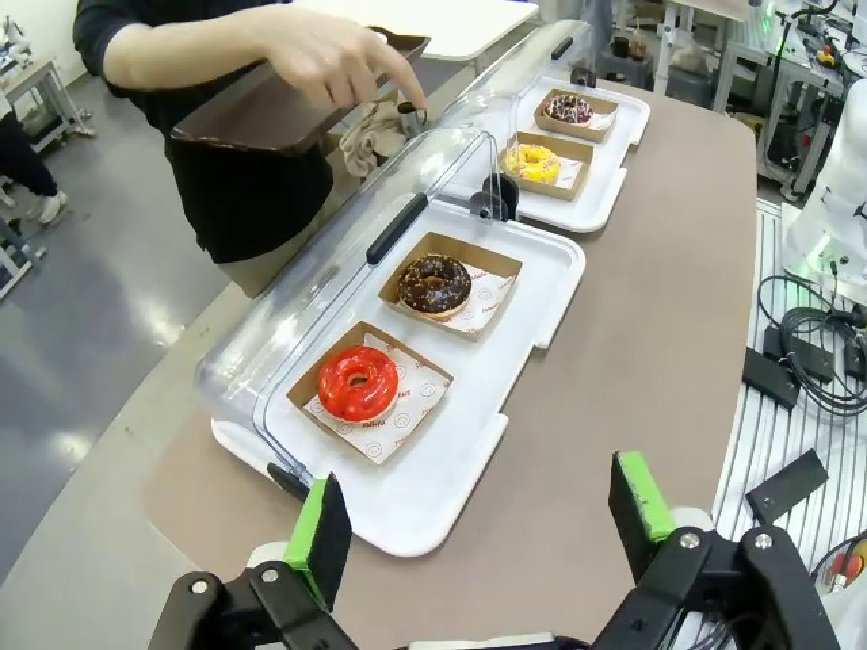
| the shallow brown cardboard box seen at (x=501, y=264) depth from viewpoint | 63.9 cm |
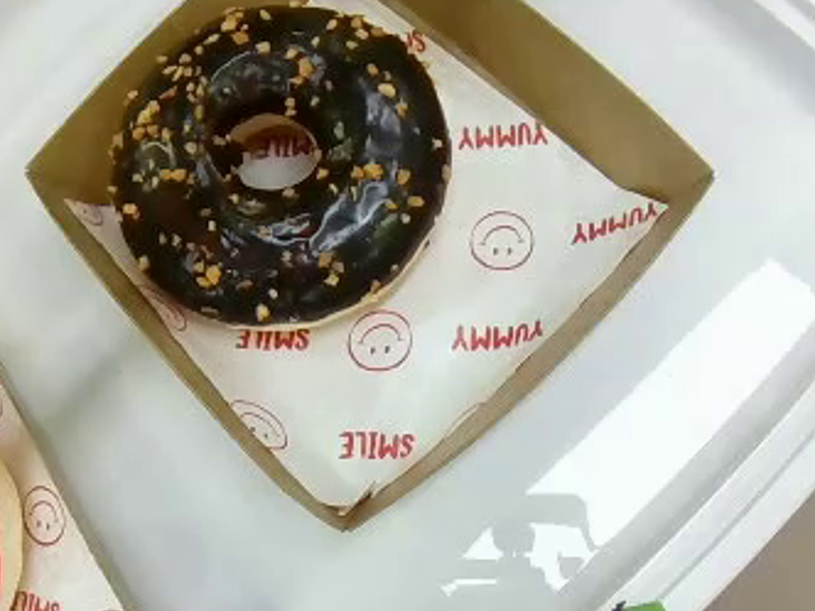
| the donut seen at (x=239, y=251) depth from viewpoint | 22.8 cm |
